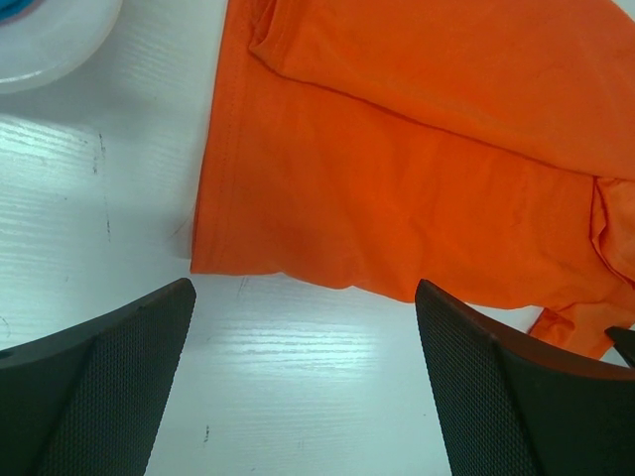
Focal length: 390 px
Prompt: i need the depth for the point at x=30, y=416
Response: 6.5 cm

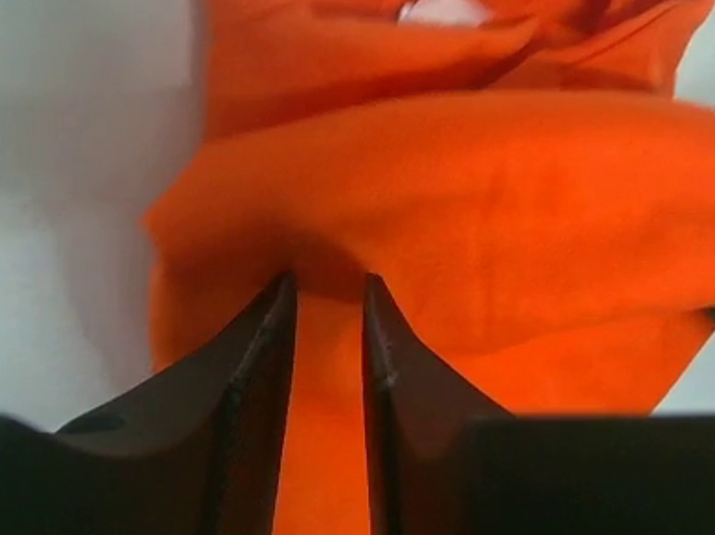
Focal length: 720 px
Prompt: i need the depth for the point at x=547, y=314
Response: 17.6 cm

